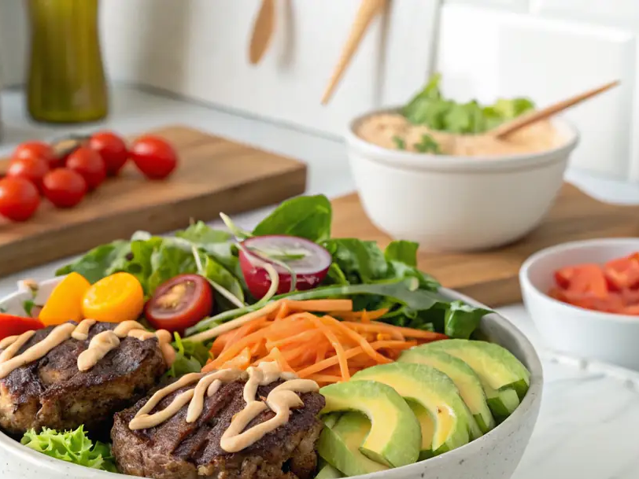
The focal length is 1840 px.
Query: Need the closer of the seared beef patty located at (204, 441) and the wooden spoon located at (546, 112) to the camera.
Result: The seared beef patty
